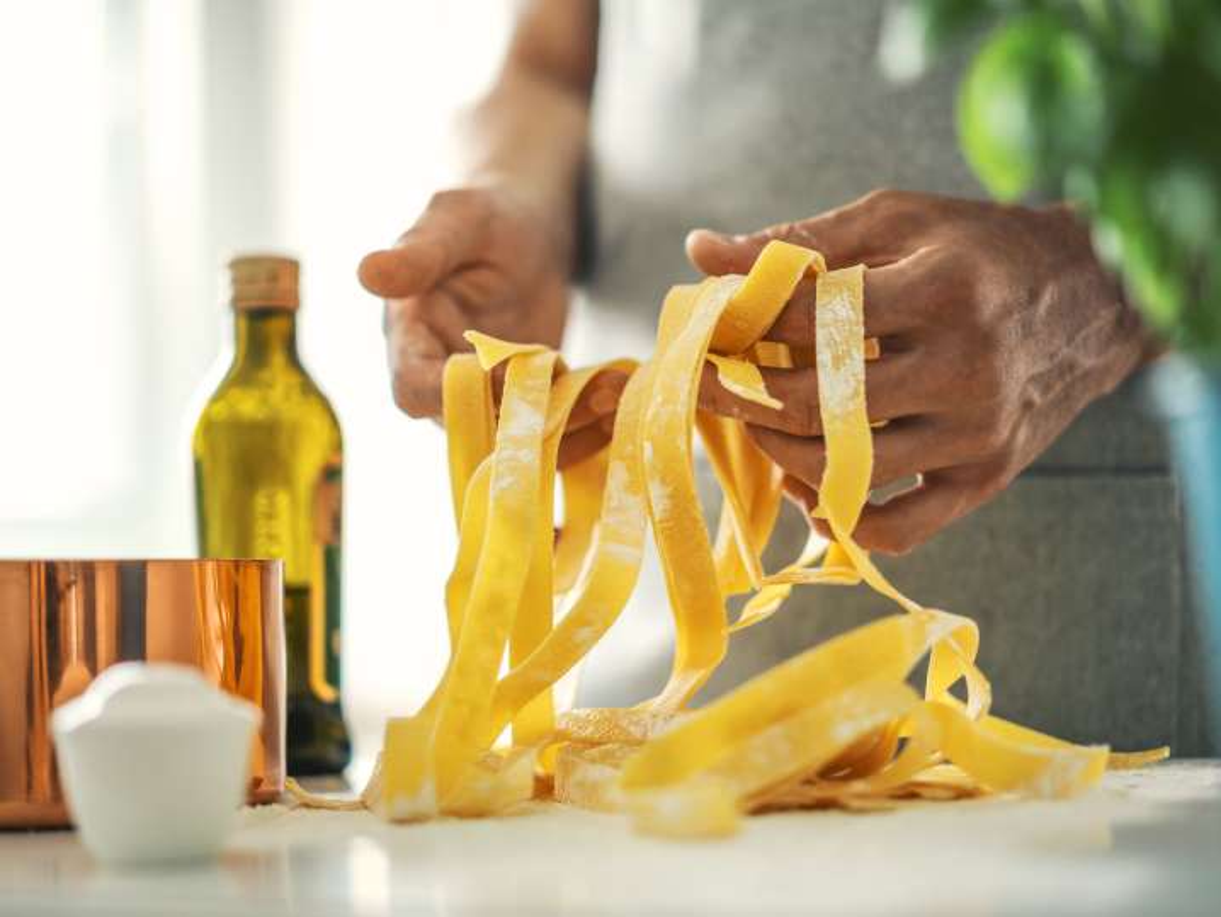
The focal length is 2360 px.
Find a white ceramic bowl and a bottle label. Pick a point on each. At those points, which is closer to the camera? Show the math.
White ceramic bowl: pixel (153, 763), depth: about 79.4 cm
Bottle label: pixel (327, 582), depth: about 126.1 cm
Compare the depths: 79.4 < 126.1
Closer: white ceramic bowl
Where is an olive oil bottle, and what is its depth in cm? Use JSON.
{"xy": [279, 495], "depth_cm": 126.0}
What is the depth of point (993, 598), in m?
1.344
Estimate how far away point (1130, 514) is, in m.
1.328
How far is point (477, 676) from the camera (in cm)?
94.3
